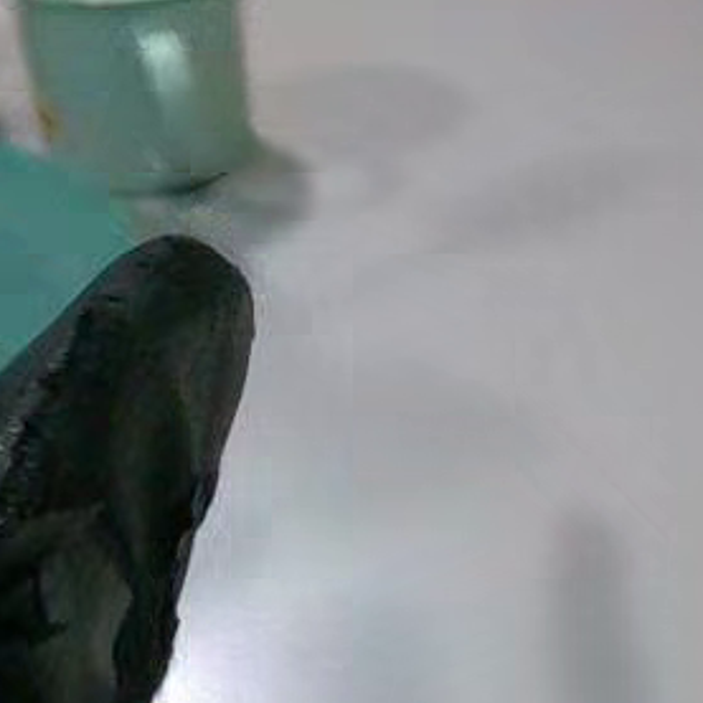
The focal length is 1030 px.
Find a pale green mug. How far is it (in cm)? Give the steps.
Pixel: (128, 8)
Opposite edges: (28, 63), (241, 52)
Apparent span = √((241 − 28)² + (63 − 52)²) = 213 px
Physical span ≈ 6.9 cm
Depth = focal length × physical span / apparent span = 1030 × 6.9 / 213 = 33.4 cm
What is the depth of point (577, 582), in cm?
24.2
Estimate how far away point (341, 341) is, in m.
0.307
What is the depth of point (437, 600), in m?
0.236
